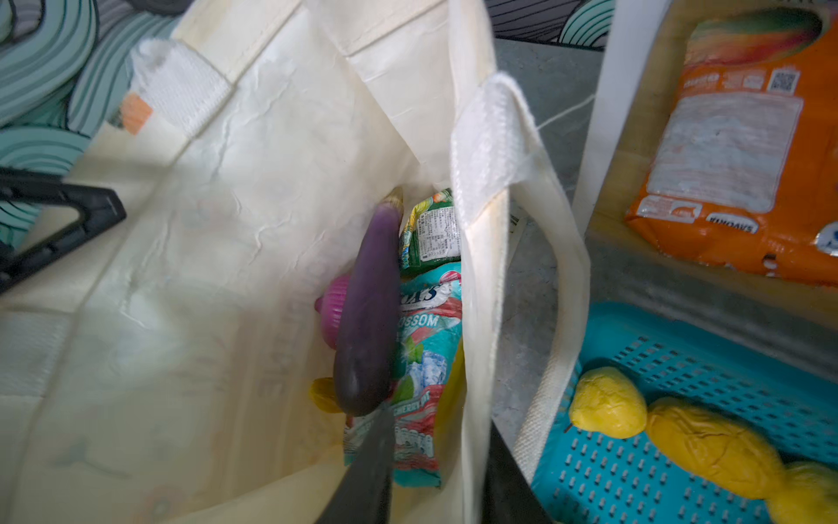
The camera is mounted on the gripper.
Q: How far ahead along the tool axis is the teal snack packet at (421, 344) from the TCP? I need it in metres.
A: Around 0.114 m
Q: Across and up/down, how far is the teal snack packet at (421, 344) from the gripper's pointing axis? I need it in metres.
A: Left: 0.004 m, down: 0.071 m
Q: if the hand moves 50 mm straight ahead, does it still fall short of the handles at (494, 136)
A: No
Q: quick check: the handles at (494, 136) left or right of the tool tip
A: Right
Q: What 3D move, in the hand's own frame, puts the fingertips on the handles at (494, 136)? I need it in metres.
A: Right: 0.019 m, up: 0.079 m, forward: 0.024 m
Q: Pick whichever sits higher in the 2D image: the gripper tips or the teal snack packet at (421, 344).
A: The teal snack packet at (421, 344)
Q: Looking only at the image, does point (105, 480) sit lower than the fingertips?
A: Yes
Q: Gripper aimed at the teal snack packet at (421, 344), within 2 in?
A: No
